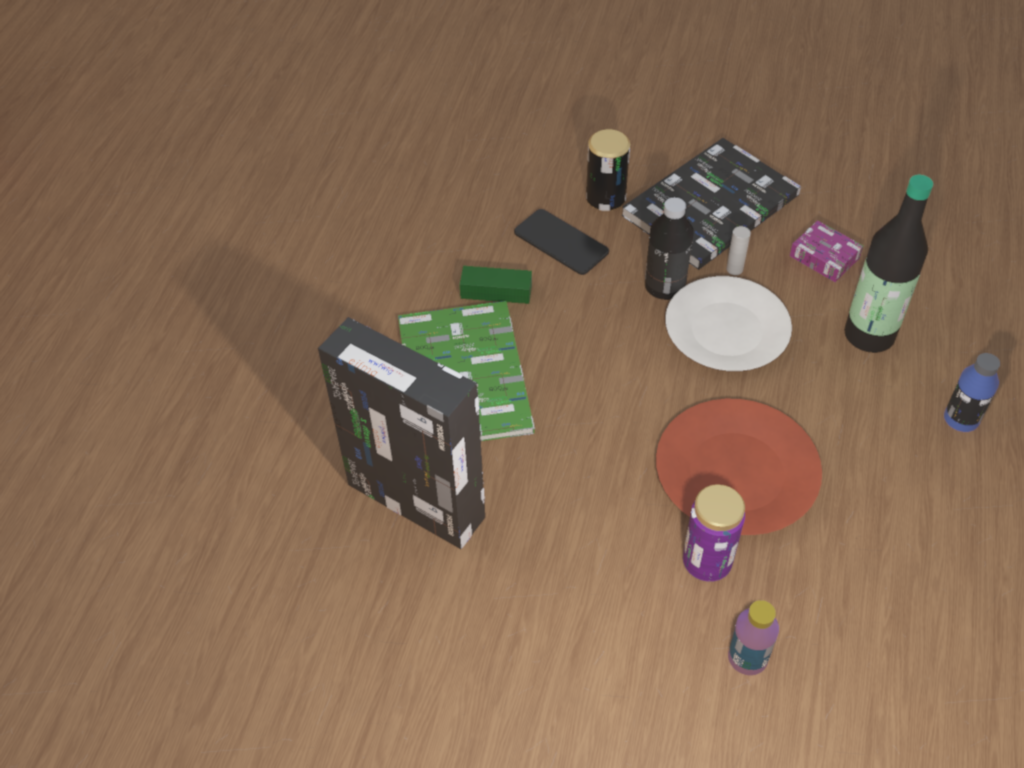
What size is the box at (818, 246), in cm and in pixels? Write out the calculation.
True size: about 9.2 cm
Endpoints: (800, 236), (851, 265)
Size in pixels = sqrt((851 - 800)^2 + (265 - 236)^2) = 59 px
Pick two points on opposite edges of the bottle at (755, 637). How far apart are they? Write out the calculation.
True size: about 4.9 cm
Endpoints: (734, 630), (774, 644)
Size in pixels = sqrt((774 - 734)^2 + (644 - 630)^2) = 42 px
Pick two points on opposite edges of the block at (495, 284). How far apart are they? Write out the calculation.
True size: about 10.8 cm
Endpoints: (460, 282), (531, 287)
Size in pixels = sqrt((531 - 460)^2 + (287 - 282)^2) = 71 px
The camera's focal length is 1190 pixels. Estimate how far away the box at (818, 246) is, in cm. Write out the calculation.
Distance = focal length * true size / size in pixels = 1190 * 9.2 / 59 = 185.6 cm
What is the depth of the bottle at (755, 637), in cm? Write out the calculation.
Distance = focal length * true size / size in pixels = 1190 * 4.9 / 42 = 138.8 cm
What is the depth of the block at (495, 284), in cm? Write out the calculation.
Distance = focal length * true size / size in pixels = 1190 * 10.8 / 71 = 181.0 cm
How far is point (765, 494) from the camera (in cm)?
160.6
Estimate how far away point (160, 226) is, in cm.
194.6
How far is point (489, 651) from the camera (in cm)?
147.6
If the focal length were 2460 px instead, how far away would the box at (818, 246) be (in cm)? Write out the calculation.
Distance = focal length * true size / size in pixels = 2460 * 9.2 / 59 = 383.6 cm
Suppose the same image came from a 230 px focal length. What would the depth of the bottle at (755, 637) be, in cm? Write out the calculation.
Distance = focal length * true size / size in pixels = 230 * 4.9 / 42 = 26.8 cm
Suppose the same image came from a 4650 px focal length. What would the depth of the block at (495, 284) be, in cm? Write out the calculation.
Distance = focal length * true size / size in pixels = 4650 * 10.8 / 71 = 707.3 cm
